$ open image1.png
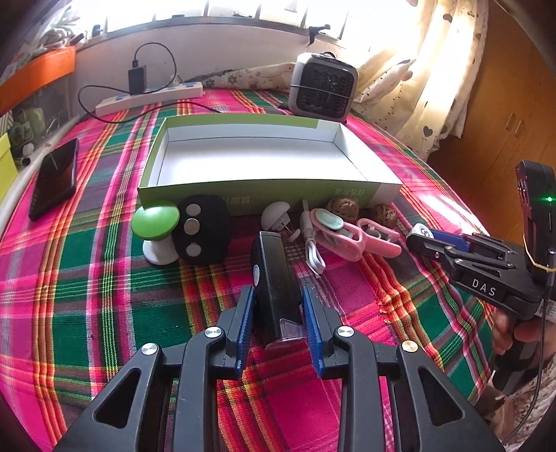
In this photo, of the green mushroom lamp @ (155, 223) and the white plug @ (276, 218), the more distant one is the white plug.
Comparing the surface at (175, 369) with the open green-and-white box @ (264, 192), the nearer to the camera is the surface at (175, 369).
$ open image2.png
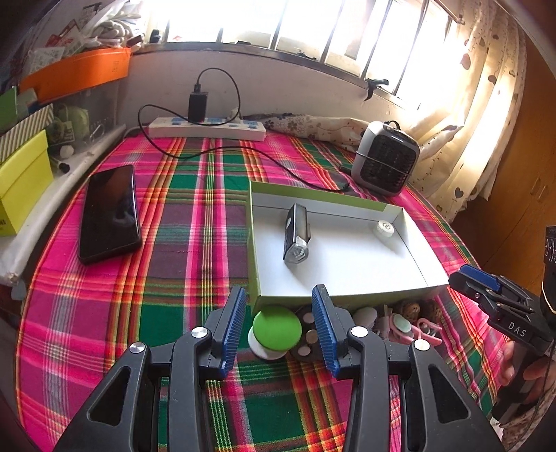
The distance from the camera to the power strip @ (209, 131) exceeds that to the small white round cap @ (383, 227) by 12 centimeters.
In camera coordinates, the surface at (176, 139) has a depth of 37 centimeters.
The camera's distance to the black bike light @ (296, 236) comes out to 20 centimeters.
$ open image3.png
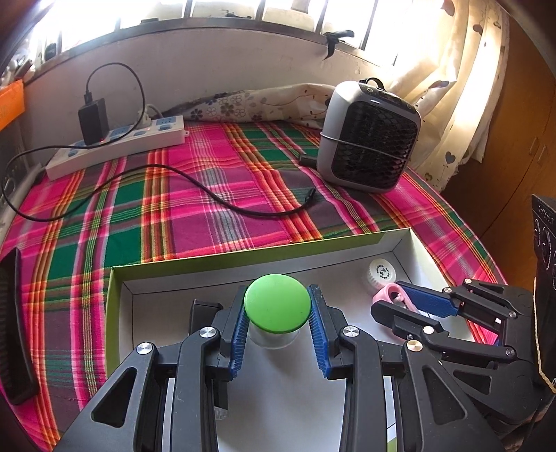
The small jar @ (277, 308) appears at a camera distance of 10 centimeters.
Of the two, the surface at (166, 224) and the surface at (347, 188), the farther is the surface at (347, 188).
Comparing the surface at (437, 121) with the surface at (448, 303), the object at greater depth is the surface at (437, 121).
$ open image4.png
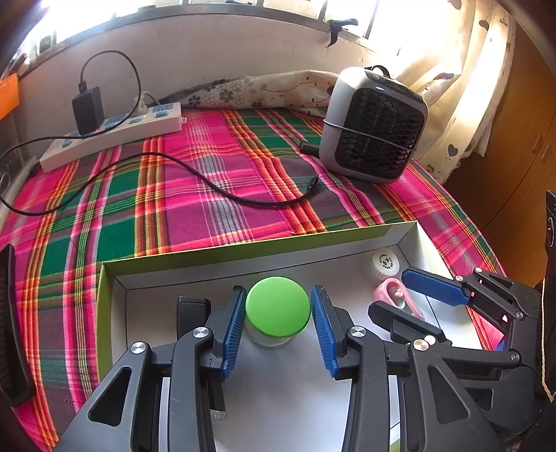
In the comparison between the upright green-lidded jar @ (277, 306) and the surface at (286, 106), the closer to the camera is the upright green-lidded jar @ (277, 306).
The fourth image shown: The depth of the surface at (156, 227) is 15 centimeters.
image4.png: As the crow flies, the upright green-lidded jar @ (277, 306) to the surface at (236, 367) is 5 centimeters.
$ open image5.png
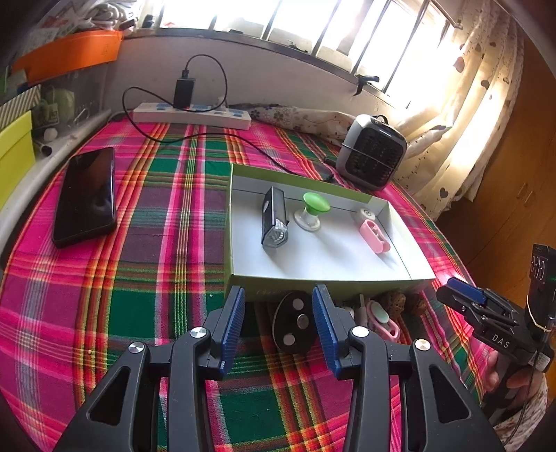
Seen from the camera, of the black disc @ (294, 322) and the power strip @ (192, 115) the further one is the power strip.
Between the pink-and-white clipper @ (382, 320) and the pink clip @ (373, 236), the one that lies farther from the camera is the pink clip.
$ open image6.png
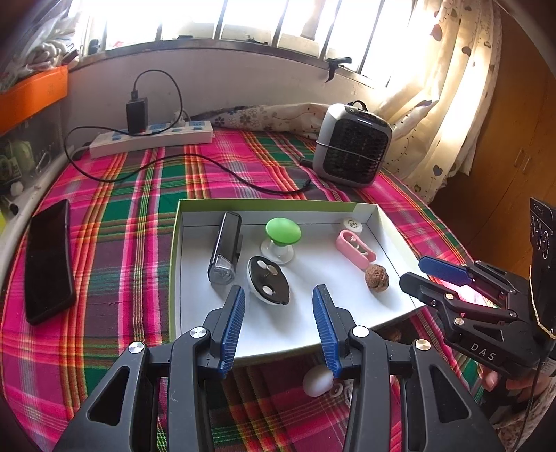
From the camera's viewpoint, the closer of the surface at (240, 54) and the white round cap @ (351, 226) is the white round cap @ (351, 226).
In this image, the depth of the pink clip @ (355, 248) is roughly 22 centimeters.
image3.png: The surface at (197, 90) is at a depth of 32 centimeters.
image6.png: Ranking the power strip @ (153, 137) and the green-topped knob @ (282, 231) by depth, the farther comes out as the power strip.
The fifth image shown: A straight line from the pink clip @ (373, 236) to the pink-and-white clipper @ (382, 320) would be 12 centimeters long.
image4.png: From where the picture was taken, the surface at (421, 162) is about 69 centimeters away.
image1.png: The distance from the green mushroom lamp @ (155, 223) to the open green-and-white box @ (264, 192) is 8 centimeters.
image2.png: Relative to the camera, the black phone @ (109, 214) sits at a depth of 18 centimeters.
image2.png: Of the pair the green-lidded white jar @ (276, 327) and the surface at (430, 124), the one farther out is the surface at (430, 124).
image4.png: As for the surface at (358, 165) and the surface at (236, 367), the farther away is the surface at (358, 165).
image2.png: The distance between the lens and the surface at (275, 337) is 13 centimeters.
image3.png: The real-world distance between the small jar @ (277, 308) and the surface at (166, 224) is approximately 13 centimeters.
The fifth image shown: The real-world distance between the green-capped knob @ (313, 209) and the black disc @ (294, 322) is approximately 12 centimeters.
